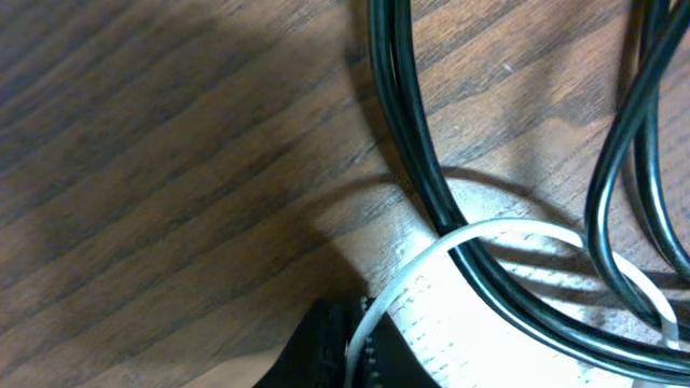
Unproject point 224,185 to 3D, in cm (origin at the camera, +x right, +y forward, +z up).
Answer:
(-3.1, 8.9, 0.2)

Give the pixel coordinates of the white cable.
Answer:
(473, 229)

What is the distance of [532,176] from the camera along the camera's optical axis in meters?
0.093

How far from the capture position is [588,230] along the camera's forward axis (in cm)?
8.3

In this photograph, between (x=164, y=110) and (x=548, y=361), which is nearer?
(x=164, y=110)

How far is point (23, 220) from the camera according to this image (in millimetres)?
88

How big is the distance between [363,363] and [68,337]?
0.083 meters

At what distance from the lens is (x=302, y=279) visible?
0.313 feet

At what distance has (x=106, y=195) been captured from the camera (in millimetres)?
88

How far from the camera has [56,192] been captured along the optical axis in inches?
3.42

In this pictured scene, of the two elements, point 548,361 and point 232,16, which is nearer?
point 232,16

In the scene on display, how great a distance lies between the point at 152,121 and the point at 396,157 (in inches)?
2.39

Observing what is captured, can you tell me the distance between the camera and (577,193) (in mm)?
95

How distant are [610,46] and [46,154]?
0.468 ft

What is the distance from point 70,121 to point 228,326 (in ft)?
0.214

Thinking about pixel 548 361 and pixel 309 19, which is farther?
pixel 548 361

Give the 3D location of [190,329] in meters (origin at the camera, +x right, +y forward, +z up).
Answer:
(-0.044, 0.097, -0.037)

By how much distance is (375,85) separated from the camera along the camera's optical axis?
3.37 inches
